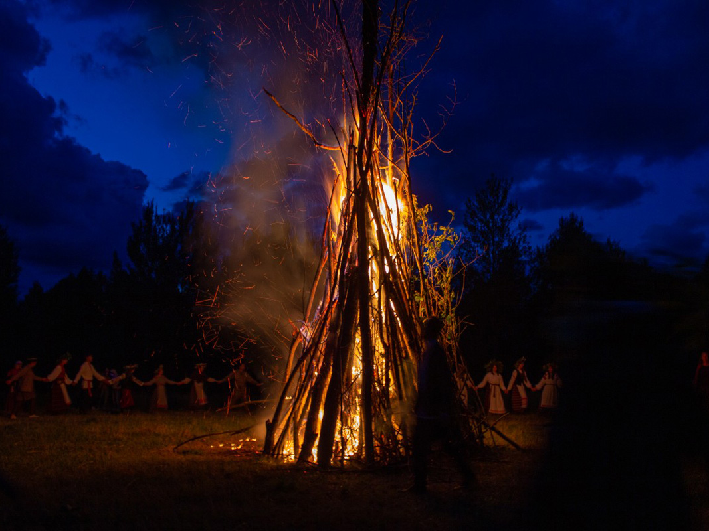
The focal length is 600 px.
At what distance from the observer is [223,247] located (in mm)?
25775

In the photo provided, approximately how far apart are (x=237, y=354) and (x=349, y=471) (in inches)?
679

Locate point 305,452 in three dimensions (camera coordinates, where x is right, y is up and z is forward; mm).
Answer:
(-564, -2147, 6935)

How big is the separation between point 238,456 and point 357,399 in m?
1.85

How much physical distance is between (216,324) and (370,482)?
16036 millimetres

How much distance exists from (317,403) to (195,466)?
158cm

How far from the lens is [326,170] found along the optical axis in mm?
8243

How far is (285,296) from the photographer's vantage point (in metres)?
16.3

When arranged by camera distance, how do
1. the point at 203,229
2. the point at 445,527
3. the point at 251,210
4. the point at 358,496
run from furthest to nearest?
the point at 203,229 > the point at 251,210 > the point at 358,496 > the point at 445,527

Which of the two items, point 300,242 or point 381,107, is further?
point 300,242

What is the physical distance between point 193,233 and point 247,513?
26728mm

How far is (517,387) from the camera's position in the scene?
16852 millimetres

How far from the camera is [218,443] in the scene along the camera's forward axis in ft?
29.9

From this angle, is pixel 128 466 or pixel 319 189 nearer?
pixel 128 466

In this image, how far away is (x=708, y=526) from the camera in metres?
4.16

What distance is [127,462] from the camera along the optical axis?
7384 mm

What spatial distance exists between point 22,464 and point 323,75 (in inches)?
239

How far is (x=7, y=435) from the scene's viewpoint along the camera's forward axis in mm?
10542

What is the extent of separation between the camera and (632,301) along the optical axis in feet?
9.38

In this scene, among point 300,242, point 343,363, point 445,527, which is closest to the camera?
point 445,527

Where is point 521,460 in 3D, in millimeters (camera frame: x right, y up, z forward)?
(2078, -2419, 7489)

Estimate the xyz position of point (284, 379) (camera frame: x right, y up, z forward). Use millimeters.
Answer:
(-932, -1509, 8002)

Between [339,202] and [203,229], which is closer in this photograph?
[339,202]
